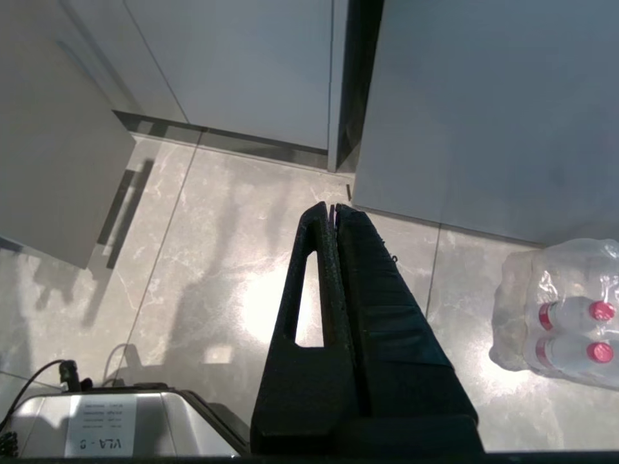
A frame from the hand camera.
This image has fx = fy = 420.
### Camera-to-bottle pack seen at (607, 322) range?
approximately 27.1 inches

### Checking: how far is the floor seen at (195, 270) from my camera right now?
approximately 36.0 inches

### Tell me if point (44, 70) is farther away than point (104, 319).
no

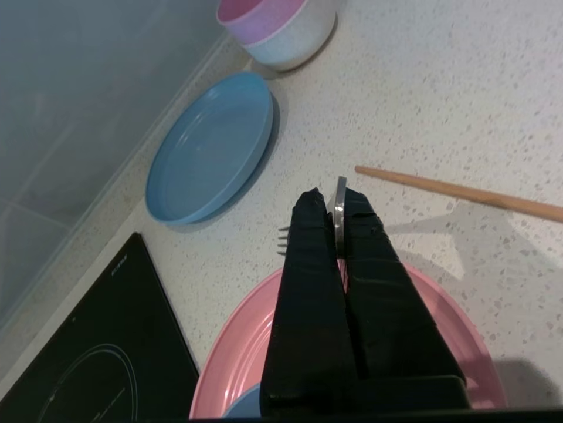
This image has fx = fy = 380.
### Camera-to-chopsticks seen at (512, 203) range?
approximately 8.7 inches

### Checking: how far is the black hob seen at (102, 340) from my camera right now?
approximately 17.7 inches

### Tell me if point (535, 202) is farther away than the light blue plate seen at (210, 146).
no

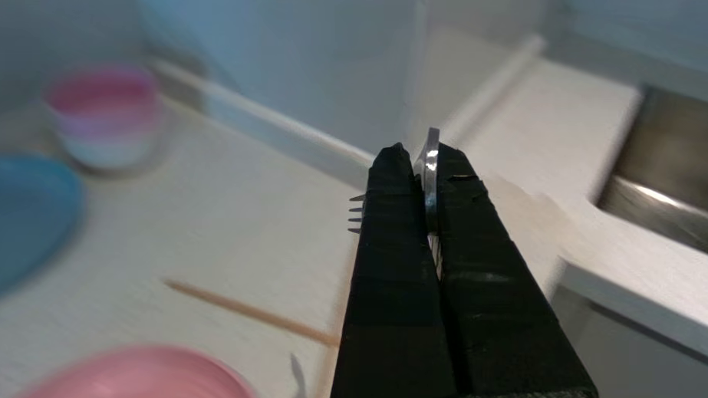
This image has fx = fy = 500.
### Camera-to-pink plate seen at (123, 397) range?
approximately 15.7 inches

### Checking: how far is point (128, 229) from my camera right now?
approximately 21.6 inches

### Tell me if point (201, 209) is farther away than point (642, 39).
no

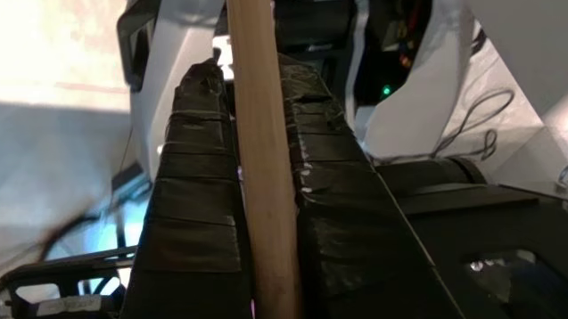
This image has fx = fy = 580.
### Camera-to-point (465, 257) range?
approximately 19.0 inches

### Checking: how far is point (57, 50) from my camera right now?
approximately 41.9 inches

### Tell me if point (456, 25) is farther away than point (91, 145).
no

